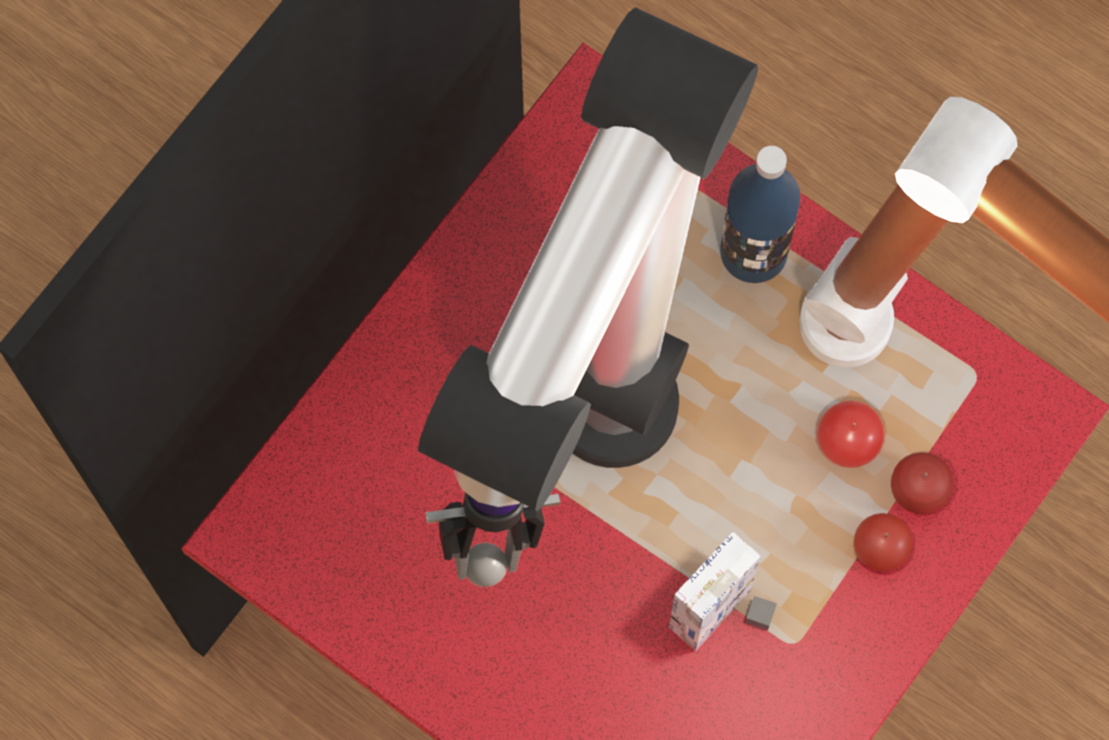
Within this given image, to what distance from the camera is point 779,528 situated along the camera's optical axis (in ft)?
10.805

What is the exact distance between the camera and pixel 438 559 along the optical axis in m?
3.286

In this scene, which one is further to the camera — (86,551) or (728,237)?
(86,551)

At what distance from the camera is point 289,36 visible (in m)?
2.870

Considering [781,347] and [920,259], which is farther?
[920,259]

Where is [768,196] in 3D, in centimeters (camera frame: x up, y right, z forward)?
(18.1, 22.3, 314.9)

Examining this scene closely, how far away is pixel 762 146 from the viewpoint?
4.410 meters

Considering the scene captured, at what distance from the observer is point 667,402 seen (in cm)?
329.6

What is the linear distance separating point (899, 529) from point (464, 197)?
0.617 meters

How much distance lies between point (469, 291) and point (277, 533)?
34.4cm

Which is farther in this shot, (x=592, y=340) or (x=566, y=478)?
(x=566, y=478)

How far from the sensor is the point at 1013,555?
424.3 centimetres

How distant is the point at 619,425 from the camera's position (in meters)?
3.249

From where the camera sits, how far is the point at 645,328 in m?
2.984

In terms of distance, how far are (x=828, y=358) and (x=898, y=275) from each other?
0.281m

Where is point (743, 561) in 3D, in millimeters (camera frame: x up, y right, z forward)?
(-196, 194, 3102)

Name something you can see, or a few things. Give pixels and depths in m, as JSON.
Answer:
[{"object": "cube", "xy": [761, 613], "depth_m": 3.242}, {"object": "bottle", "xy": [760, 218], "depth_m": 3.177}]

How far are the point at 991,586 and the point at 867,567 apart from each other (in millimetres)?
1019
